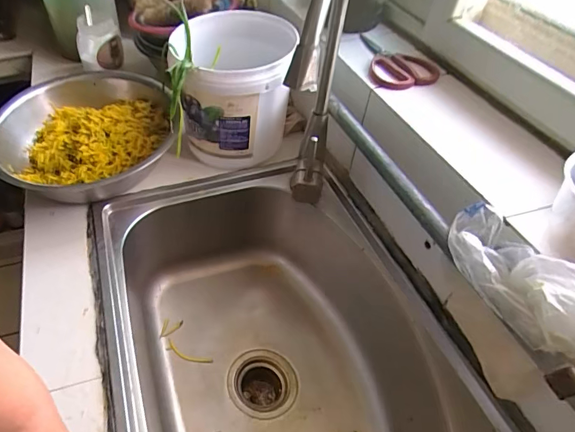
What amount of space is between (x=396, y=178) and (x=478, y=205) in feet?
0.306

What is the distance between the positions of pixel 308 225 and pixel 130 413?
1.426ft

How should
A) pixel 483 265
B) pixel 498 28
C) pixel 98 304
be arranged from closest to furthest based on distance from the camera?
1. pixel 483 265
2. pixel 98 304
3. pixel 498 28

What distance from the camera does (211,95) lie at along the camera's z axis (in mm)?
613

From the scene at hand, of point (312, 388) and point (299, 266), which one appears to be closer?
point (312, 388)

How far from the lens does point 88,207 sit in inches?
24.70

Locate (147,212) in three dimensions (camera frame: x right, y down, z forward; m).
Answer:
(-0.228, -0.006, 0.654)

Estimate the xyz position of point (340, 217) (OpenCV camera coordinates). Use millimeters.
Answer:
(78, 3, 693)

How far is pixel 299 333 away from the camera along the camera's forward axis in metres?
0.741

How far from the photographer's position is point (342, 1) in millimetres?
486

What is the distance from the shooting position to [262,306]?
768 mm

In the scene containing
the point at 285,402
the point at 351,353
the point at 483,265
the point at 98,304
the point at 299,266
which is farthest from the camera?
the point at 299,266

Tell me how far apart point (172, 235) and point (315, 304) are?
11.18 inches

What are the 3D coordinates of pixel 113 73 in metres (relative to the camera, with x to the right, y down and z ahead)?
(-0.330, -0.269, 0.754)

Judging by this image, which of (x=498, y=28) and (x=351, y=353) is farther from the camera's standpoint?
(x=351, y=353)

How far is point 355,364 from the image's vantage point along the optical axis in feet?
2.348

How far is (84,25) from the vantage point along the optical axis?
0.830 metres

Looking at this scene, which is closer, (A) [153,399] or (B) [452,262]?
(B) [452,262]

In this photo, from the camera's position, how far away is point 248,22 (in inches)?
27.68

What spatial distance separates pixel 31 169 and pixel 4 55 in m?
0.524

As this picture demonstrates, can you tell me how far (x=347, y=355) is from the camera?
2.377ft

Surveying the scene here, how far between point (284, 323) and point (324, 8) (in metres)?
0.526

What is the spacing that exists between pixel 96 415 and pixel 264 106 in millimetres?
469
